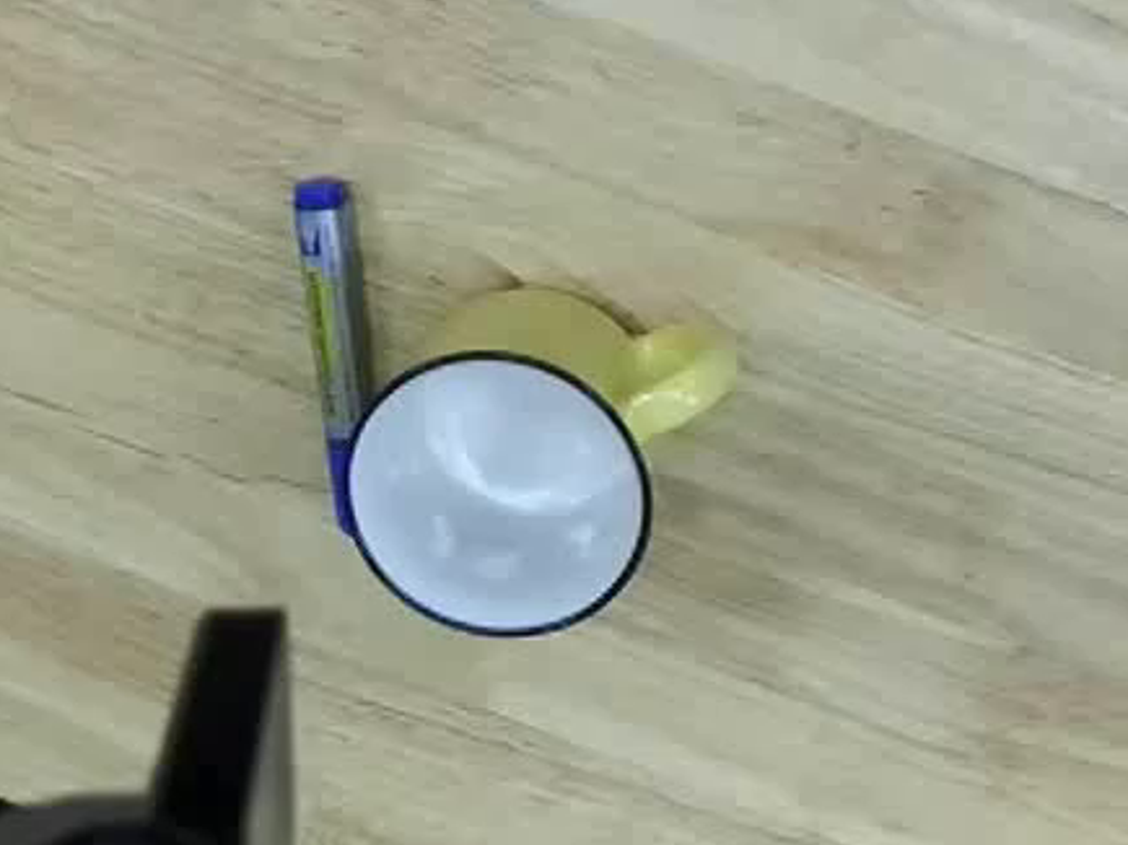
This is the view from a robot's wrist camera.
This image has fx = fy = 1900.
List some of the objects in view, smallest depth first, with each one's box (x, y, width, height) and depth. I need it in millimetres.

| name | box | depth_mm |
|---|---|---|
| yellow enamel mug | [345, 288, 394, 347] | 590 |
| blue marker pen | [293, 176, 78, 358] | 630 |

